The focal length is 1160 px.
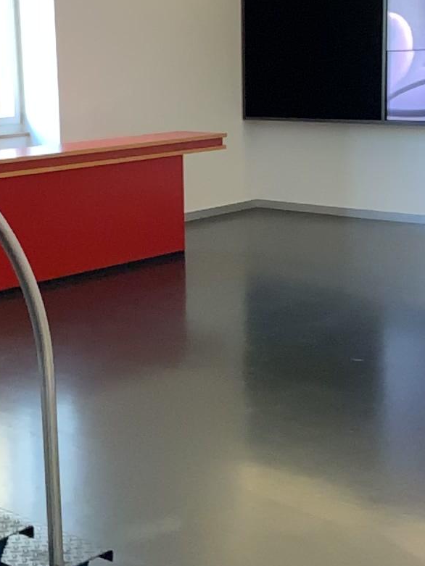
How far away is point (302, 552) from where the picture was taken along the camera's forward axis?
12.1 ft

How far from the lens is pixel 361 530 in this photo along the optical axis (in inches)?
151

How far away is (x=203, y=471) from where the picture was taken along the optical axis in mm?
4370

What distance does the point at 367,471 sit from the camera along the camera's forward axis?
4338mm
